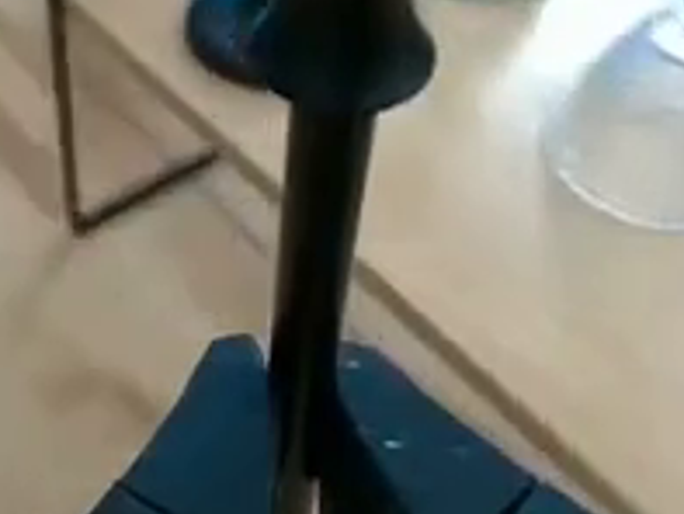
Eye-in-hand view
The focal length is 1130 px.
The spot at (168, 206) is how far from the camera?
Approximately 21.8 inches.
The spot at (602, 380) is how far from the camera?
Approximately 13.0 inches.
The spot at (119, 213) is how far from the camera?
Approximately 21.6 inches.
The spot at (29, 244) is how far from the camera?
Approximately 20.8 inches.
The spot at (574, 415) is how far from the camera?
Approximately 12.7 inches.
